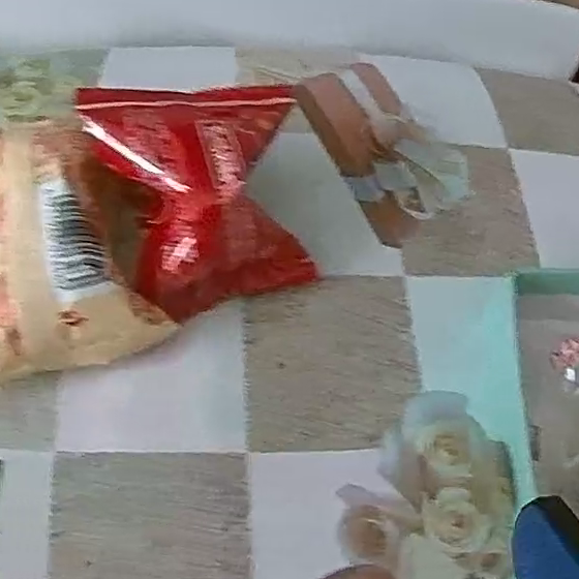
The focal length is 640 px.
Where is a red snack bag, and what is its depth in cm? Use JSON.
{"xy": [212, 243], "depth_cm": 19.1}
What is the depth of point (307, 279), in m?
0.23
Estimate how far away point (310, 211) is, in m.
0.24
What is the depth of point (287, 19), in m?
0.29
